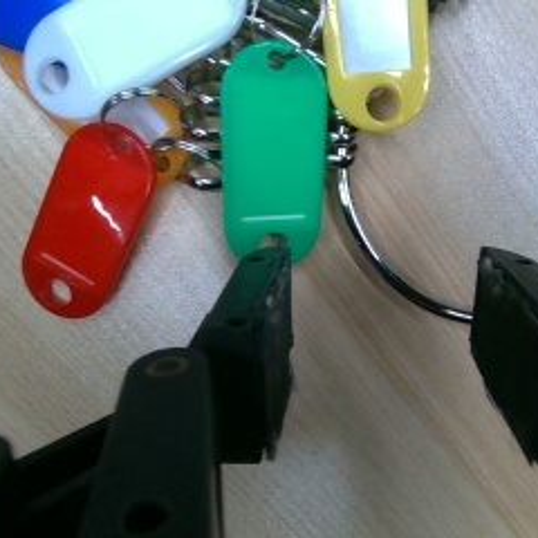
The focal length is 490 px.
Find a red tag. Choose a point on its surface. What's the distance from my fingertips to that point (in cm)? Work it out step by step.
Where the fingertips would meet: at (383, 297), depth ≈ 11.2 cm
Red tag: at (86, 218), depth ≈ 10.5 cm
Ahead = object depth - fingertip depth = 10.5 - 11.2 = -0.7 cm
Right of the fingertips ≈ -6.5 cm
Down from the fingertips ≈ -1.7 cm
Straight-line distance = √(ahead² + right² + down²) = √((-0.7)² + (-6.5)² + (-1.7)²) = 6.8 cm
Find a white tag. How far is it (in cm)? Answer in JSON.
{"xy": [133, 45], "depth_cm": 9.4}
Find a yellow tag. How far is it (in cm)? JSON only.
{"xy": [379, 54], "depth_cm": 9.9}
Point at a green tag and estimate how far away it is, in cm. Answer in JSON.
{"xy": [276, 151], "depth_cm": 10.2}
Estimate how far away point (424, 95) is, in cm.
10.2
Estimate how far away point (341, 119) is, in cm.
10.6
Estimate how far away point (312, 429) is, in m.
0.128
